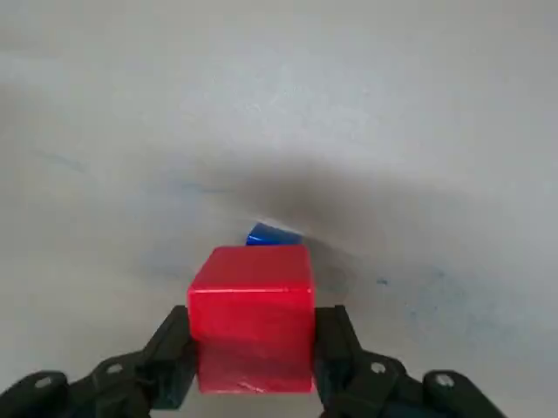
### Answer this for the image: the blue wooden cube @ (268,234) closer to the camera than the red wooden cube @ (252,313)?
No

### How much more distant from the viewpoint is pixel (414,259) than pixel (391,394)?
14.0 cm

### I want to know how far pixel (487,25) is from the camera.
20.1 cm

### Please determine how far apart the red wooden cube @ (252,313) and the blue wooden cube @ (268,234) are.
9.8 cm

### i need the depth for pixel (540,249)
22.2 cm

### Give the depth of pixel (457,102) relative to the camera.
21.0 cm

